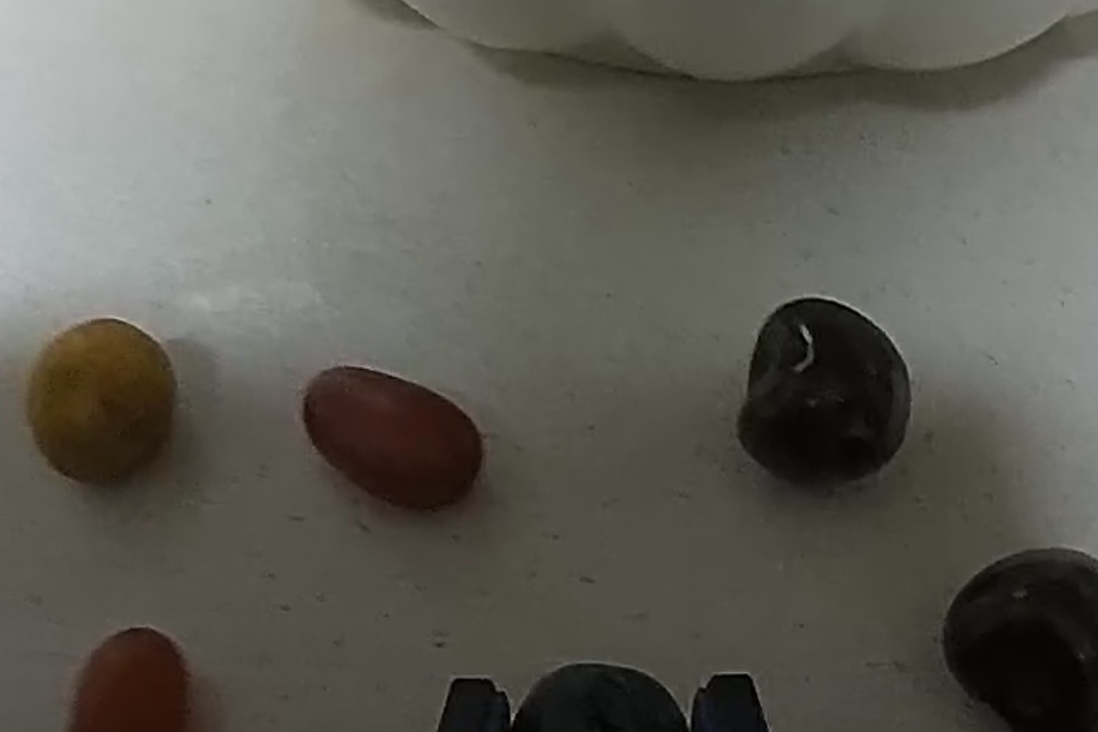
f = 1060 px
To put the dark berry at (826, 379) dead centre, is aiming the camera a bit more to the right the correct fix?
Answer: Yes
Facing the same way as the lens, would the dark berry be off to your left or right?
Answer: Right
